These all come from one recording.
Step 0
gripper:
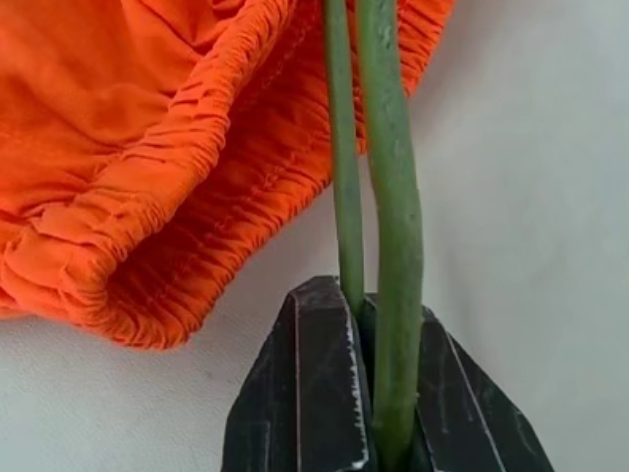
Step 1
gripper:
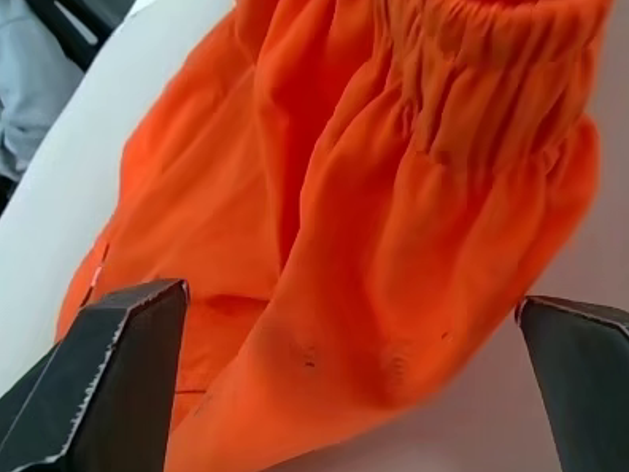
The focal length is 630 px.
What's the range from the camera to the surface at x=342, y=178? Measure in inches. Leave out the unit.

4.3

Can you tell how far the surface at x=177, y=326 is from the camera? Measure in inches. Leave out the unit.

3.8

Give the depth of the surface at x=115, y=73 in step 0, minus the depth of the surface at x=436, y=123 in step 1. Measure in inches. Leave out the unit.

0.8

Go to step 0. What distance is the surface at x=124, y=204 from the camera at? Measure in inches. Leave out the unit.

3.3

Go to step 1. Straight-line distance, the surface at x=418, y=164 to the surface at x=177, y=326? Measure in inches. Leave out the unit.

1.8

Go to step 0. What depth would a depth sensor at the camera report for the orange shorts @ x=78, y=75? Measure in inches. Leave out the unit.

4.4

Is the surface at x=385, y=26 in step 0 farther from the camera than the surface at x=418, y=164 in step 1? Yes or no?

no

